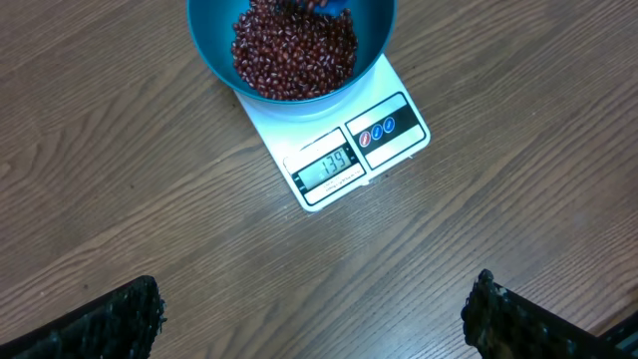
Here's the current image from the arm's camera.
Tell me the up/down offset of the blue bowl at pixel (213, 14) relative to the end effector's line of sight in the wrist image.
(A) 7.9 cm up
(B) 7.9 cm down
(A) 7.9 cm up
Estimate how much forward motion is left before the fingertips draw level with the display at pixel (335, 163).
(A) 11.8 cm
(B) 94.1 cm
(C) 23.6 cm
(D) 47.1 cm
(C) 23.6 cm
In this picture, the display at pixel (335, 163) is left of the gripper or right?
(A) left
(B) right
(B) right
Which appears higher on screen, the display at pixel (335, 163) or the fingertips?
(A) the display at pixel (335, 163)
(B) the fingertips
(A) the display at pixel (335, 163)
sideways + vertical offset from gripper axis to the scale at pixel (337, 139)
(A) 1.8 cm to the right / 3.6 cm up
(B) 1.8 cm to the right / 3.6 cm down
(B) 1.8 cm to the right / 3.6 cm down
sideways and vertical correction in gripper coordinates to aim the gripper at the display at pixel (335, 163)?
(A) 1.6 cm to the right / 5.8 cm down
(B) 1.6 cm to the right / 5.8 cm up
(A) 1.6 cm to the right / 5.8 cm down
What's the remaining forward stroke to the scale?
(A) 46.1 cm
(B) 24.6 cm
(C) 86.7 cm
(B) 24.6 cm
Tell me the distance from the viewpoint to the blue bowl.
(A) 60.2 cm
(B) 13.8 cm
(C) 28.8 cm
(C) 28.8 cm
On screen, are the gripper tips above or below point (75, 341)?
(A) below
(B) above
(B) above
